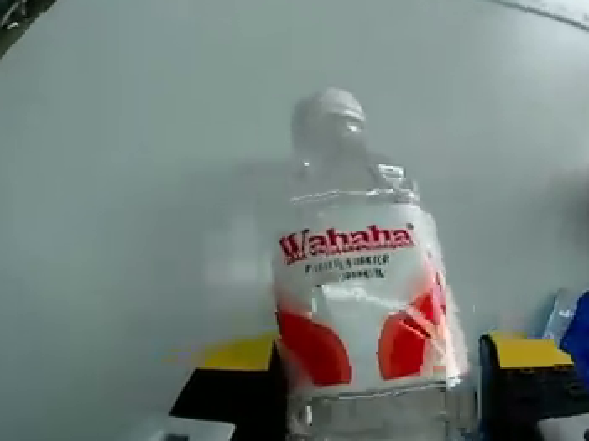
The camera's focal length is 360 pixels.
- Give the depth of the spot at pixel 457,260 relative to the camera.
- about 0.144 m
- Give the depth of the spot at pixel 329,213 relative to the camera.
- about 0.104 m
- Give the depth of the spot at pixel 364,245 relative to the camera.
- about 0.096 m
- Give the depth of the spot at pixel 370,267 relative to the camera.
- about 0.093 m
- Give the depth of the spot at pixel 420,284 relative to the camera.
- about 0.089 m
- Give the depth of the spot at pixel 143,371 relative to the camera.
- about 0.128 m
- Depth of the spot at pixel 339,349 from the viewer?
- about 0.085 m
